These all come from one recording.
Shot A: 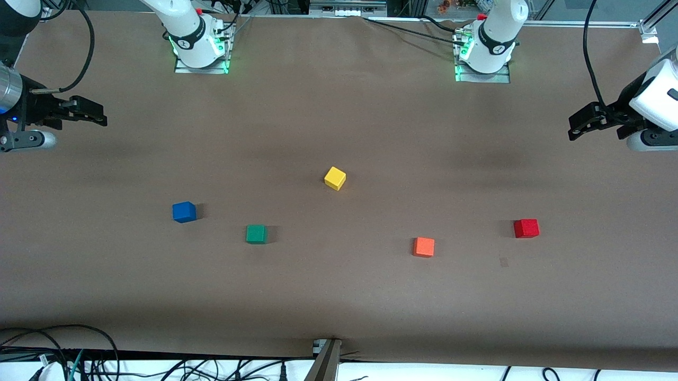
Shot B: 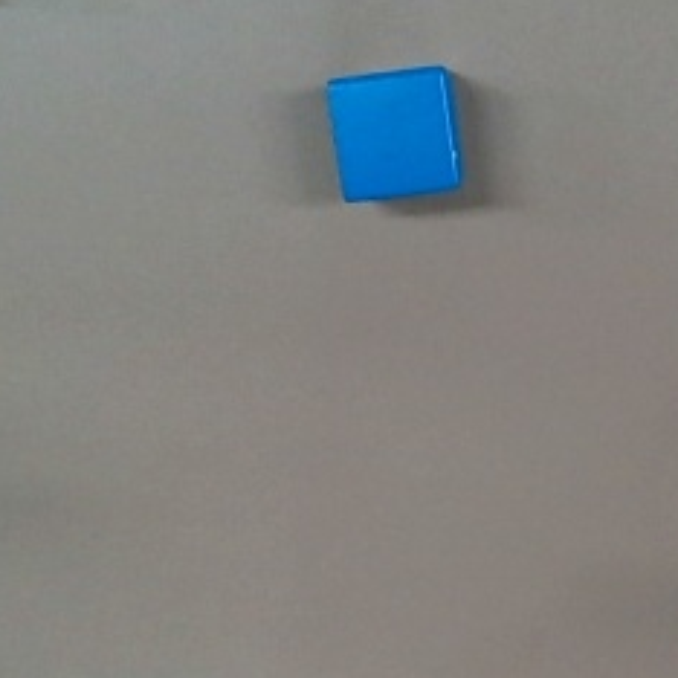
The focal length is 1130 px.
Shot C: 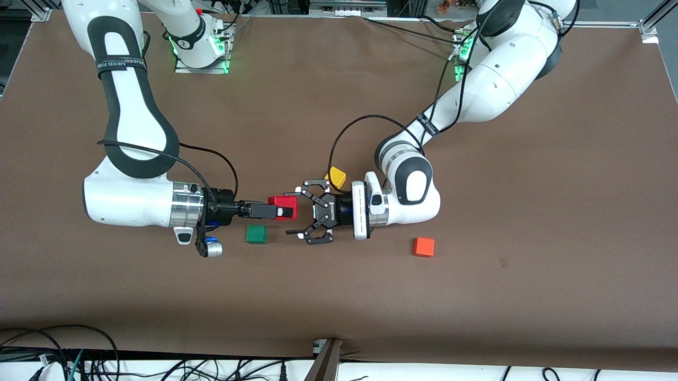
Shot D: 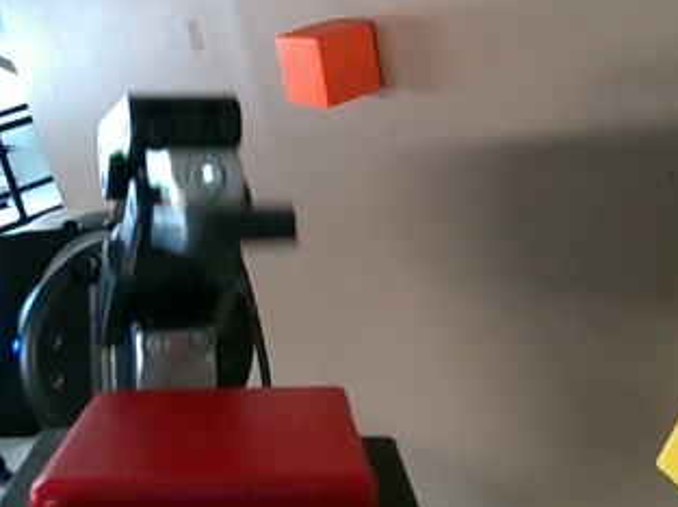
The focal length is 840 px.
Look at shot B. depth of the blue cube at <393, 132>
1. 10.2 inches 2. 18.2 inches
2

